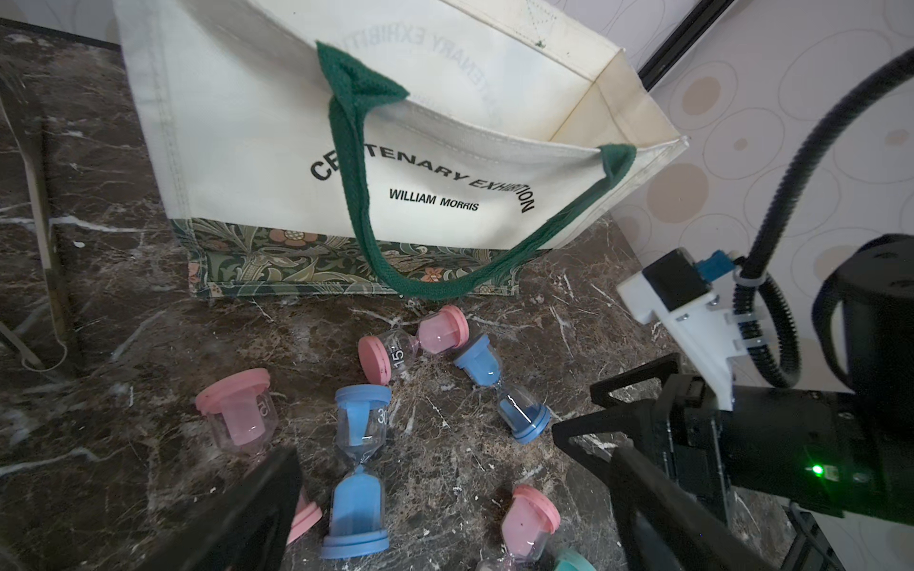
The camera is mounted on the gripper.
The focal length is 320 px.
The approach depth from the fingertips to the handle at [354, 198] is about 0.103 m.
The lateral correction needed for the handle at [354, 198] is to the left.
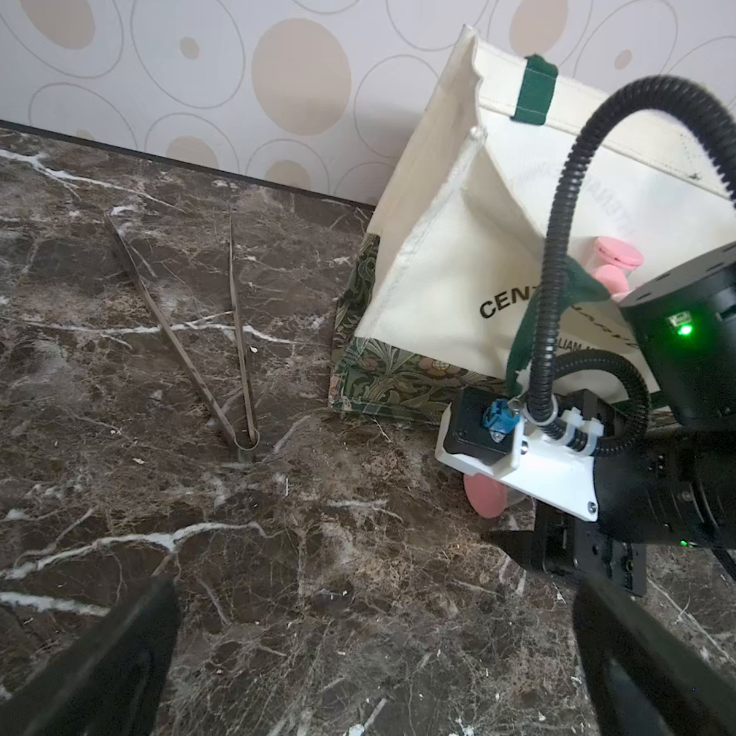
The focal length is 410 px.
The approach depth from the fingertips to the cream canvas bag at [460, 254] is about 0.179 m.
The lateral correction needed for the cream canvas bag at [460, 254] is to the right.
